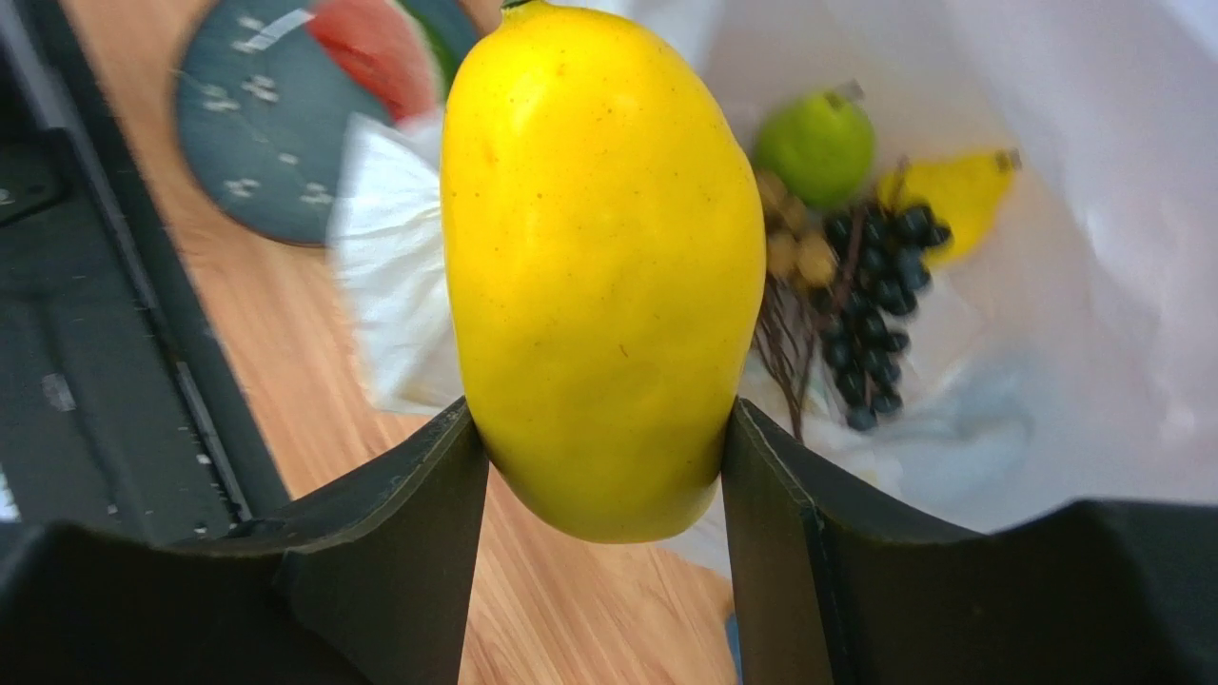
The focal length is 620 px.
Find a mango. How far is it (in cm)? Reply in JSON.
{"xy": [600, 272], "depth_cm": 9.8}
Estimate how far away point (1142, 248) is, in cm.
25.5
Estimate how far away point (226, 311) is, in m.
0.41
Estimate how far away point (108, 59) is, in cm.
43.3
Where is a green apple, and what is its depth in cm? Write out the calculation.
Pixel: (815, 144)
Edge pixels: (798, 98), (831, 209)
Size in pixels = sqrt((831 - 798)^2 + (209 - 98)^2) = 116 px
Physical size: about 7.0 cm
Distance from the camera = focal length * physical size / size in pixels = 620 * 7.0 / 116 = 37.4 cm
